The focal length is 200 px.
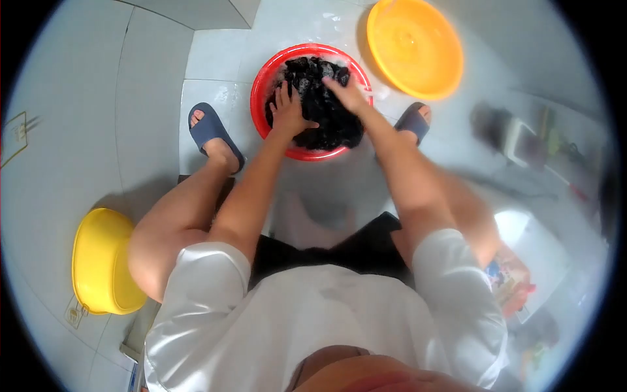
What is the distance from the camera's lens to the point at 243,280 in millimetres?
282

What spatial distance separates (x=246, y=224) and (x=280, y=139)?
0.652 ft

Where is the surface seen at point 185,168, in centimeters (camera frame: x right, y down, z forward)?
(-47.8, -9.5, 69.5)

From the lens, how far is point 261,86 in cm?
52.5

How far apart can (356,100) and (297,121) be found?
0.497ft

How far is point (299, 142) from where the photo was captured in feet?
2.020

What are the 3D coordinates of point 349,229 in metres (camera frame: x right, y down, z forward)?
(0.159, 0.135, 0.713)

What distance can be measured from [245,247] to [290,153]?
370 mm

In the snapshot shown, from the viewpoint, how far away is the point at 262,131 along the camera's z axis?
1.931 feet

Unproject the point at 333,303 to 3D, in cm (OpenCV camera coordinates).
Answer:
(3.2, 13.2, 21.2)

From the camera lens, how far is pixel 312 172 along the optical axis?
0.724m

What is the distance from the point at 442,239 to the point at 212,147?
2.130ft

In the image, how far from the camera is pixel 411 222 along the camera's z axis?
30.8 centimetres

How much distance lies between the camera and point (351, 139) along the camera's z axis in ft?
1.562

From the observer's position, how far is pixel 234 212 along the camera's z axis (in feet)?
1.113

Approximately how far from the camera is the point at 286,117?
470mm
